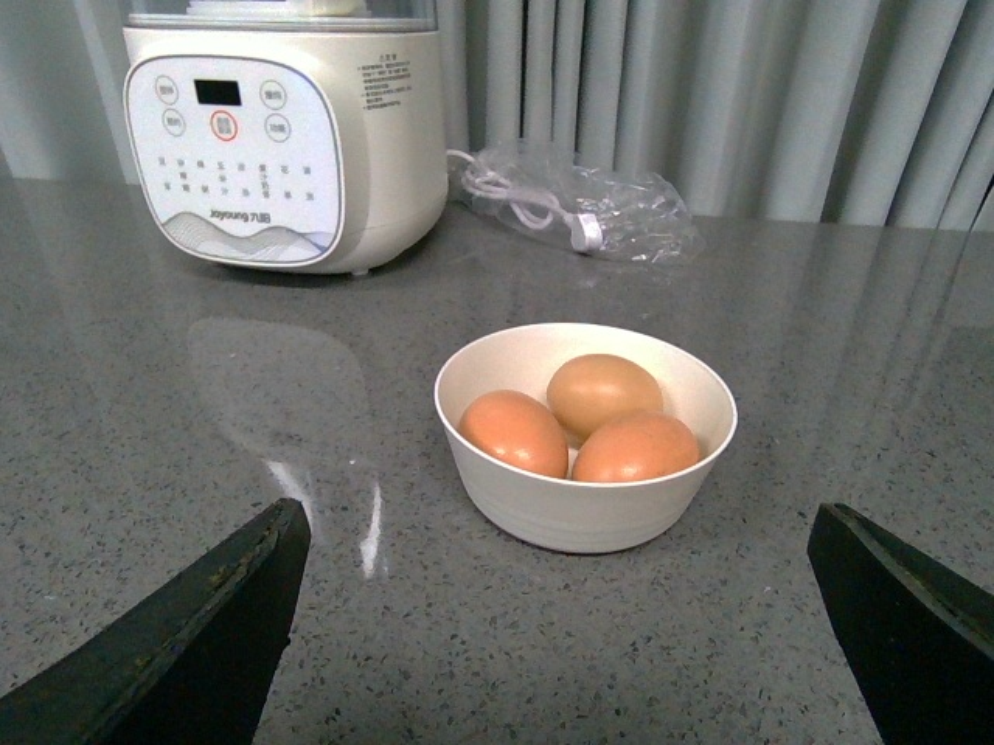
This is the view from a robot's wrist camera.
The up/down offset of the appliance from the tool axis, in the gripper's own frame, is 1.3 cm up.
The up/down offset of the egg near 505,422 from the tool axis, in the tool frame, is 6.5 cm down.
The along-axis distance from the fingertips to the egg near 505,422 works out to 12.4 cm.
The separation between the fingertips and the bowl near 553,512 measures 12.1 cm.
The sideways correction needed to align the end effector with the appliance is 14.0 cm left.
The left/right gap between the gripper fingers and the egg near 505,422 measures 0.5 cm left.
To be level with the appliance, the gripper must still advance 33.2 cm.
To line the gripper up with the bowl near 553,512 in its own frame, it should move 1.1 cm right and 8.0 cm down.
